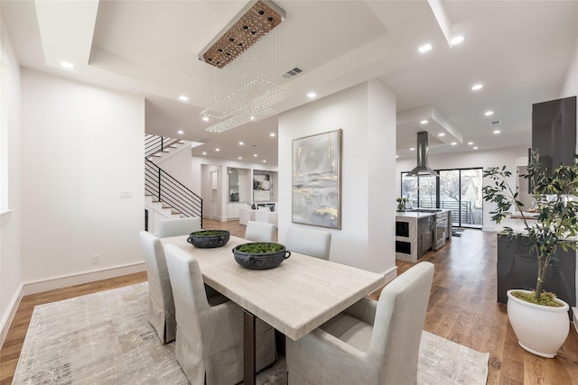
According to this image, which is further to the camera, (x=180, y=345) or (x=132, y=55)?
(x=132, y=55)

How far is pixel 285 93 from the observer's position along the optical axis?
11.8ft

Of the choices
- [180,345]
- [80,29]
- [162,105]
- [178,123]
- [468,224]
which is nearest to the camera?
[180,345]

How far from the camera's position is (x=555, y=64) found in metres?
2.85

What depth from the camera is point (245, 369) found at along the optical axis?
138 centimetres

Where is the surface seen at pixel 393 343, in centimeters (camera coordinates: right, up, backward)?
(43, -63, -102)

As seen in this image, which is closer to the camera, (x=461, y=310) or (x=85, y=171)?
(x=461, y=310)

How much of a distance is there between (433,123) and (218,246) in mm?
4250

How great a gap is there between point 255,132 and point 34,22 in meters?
3.94

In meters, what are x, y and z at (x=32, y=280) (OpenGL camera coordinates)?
(-3.14, -1.08, -2.99)

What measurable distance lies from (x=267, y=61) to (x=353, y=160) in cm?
164

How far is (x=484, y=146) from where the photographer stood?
7.66 m

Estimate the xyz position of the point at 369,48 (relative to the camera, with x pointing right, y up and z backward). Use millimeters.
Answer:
(869, 1554, -2639)

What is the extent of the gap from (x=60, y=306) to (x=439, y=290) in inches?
176

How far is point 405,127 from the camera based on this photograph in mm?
4938

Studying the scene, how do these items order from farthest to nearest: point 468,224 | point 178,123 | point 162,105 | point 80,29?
point 468,224, point 178,123, point 162,105, point 80,29

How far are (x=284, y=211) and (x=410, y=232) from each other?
2.38 metres

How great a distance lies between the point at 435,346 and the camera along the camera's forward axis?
6.65 ft

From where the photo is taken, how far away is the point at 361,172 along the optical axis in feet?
10.5

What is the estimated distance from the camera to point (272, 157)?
9984 mm

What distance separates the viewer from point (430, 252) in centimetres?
516

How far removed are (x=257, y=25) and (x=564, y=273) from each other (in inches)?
147

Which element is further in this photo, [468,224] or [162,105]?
[468,224]
